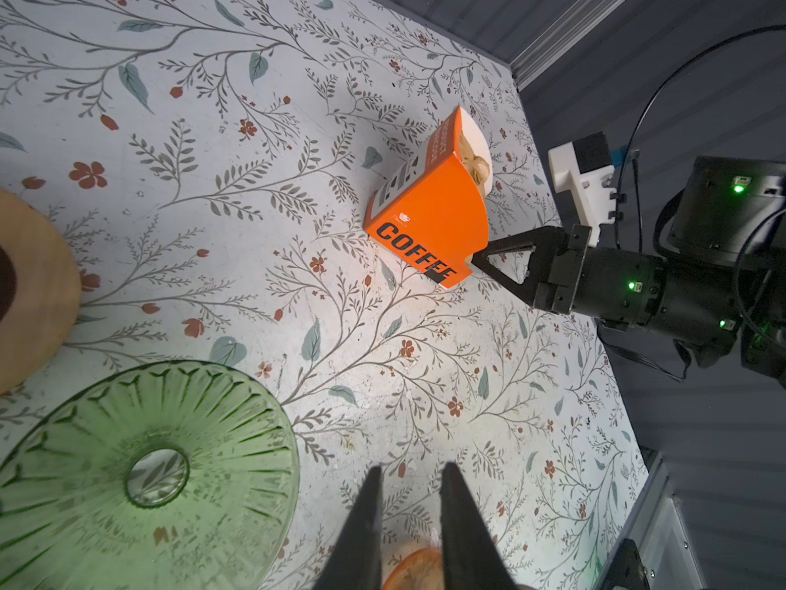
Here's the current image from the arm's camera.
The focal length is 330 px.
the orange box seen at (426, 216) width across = 0.112 m
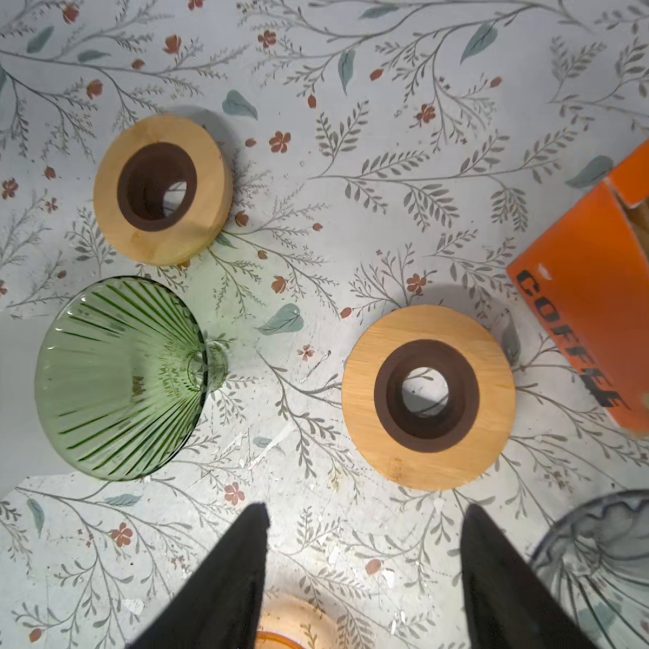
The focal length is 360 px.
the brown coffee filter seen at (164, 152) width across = 0.098 m
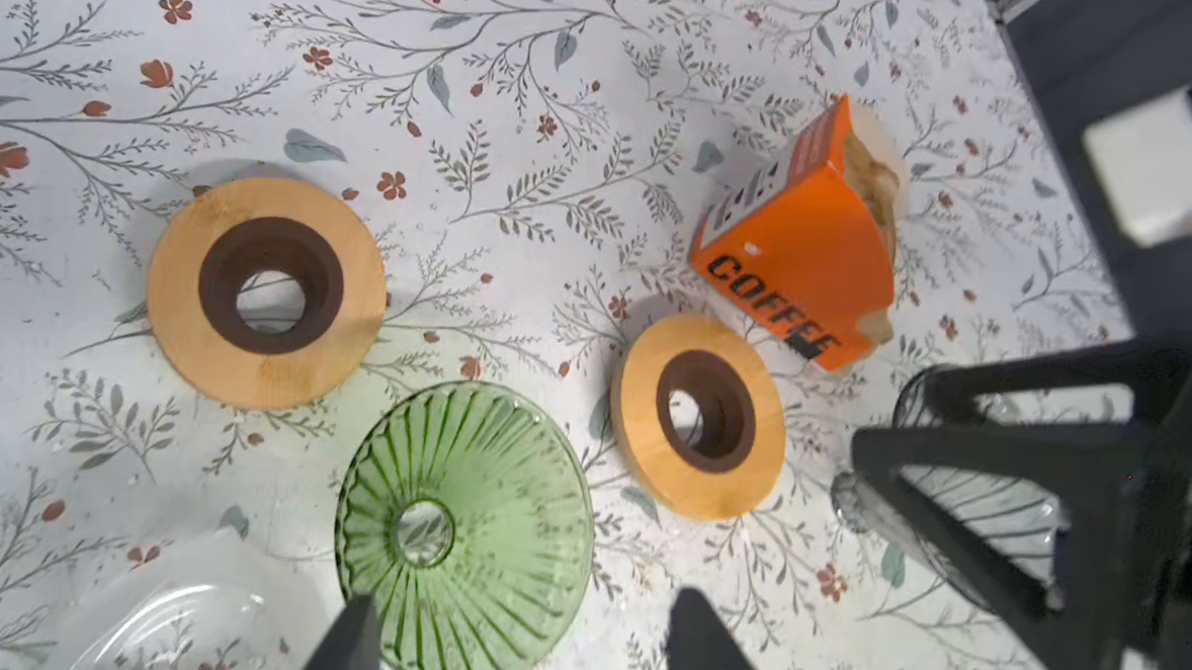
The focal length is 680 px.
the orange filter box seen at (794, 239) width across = 0.105 m
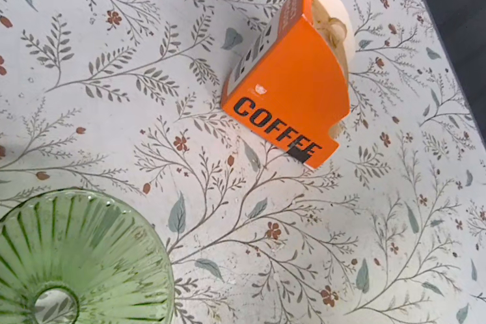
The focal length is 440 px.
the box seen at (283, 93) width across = 0.086 m
